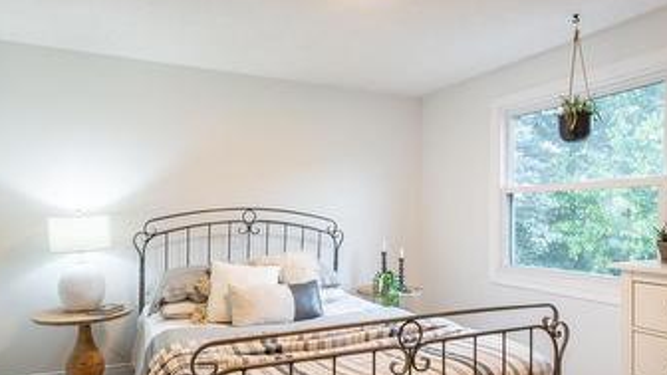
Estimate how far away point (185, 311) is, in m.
2.859
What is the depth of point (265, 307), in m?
2.648
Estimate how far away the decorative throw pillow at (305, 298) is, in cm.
282.0
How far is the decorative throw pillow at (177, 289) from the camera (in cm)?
303.8
